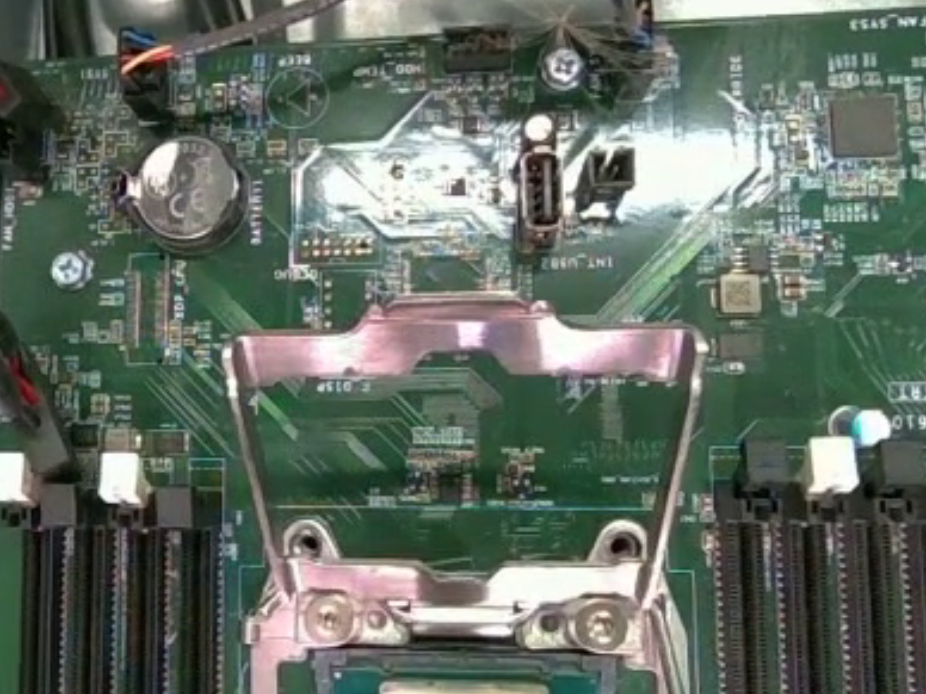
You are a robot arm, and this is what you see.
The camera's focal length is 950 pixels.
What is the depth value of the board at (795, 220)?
16.7 centimeters
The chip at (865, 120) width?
1.1 centimeters
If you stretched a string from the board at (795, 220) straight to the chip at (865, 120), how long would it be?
2.2 centimeters
